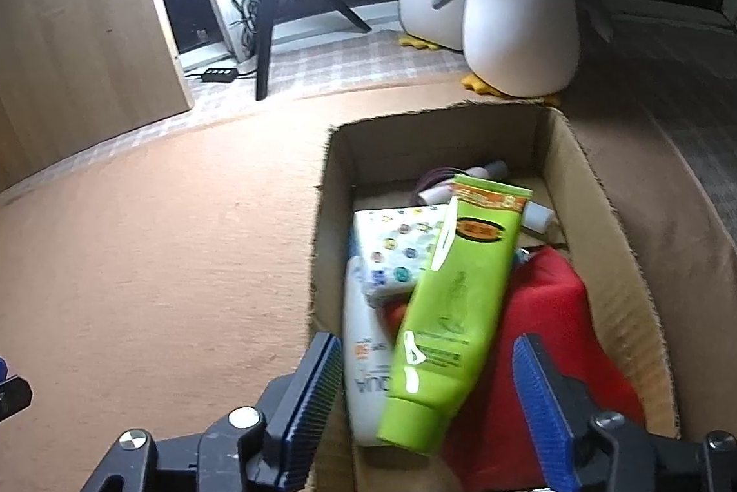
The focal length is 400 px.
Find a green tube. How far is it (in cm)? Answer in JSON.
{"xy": [450, 322], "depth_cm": 18.4}
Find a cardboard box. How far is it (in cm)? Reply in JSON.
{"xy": [375, 162], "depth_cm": 30.8}
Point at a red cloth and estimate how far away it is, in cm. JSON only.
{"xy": [489, 451], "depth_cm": 16.3}
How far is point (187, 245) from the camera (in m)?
0.310
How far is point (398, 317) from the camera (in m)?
0.202
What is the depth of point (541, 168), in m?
0.312
